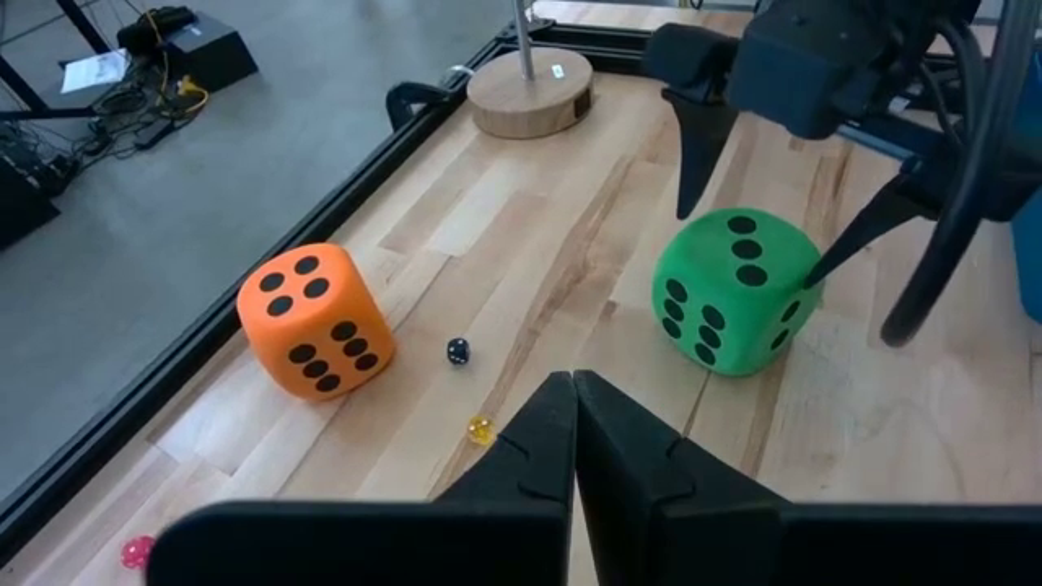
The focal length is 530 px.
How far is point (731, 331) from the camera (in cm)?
30.9
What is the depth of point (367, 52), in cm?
285.9
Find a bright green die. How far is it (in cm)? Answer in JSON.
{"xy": [736, 303], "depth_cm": 29.8}
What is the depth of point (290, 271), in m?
0.357
